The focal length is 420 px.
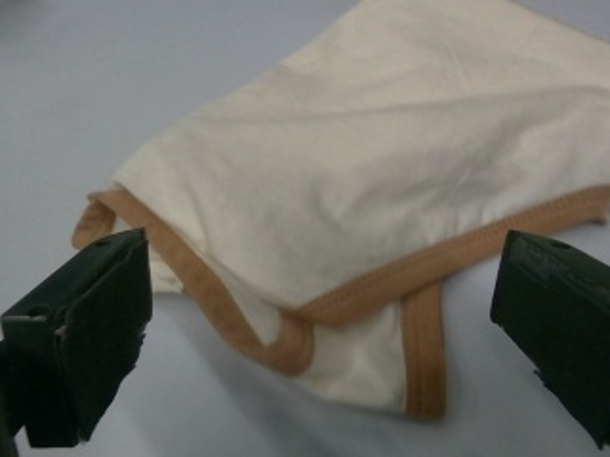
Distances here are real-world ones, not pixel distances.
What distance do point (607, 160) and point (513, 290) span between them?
0.433 feet

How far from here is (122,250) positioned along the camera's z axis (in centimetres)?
8.1

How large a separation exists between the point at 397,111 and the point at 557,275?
0.475ft

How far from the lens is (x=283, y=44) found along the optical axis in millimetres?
256

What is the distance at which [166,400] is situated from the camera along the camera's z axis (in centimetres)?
13.0

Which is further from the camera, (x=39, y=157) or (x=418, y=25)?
(x=418, y=25)

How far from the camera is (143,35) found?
27.7 centimetres

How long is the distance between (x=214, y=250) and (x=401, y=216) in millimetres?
75

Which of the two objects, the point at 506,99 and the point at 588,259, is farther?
the point at 506,99

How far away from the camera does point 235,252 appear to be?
0.158 m

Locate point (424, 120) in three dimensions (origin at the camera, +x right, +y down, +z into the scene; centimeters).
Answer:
(5.7, -5.2, 20.3)

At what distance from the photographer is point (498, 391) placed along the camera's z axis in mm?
128

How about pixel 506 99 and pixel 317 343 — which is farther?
pixel 506 99

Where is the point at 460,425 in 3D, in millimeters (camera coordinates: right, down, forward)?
(45, 57, 122)

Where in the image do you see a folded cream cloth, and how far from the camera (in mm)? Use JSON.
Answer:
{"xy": [370, 191], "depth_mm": 178}

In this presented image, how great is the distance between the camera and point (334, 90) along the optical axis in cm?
22.4

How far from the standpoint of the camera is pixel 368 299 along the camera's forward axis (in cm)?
13.9

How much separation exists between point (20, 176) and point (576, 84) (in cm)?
28.2
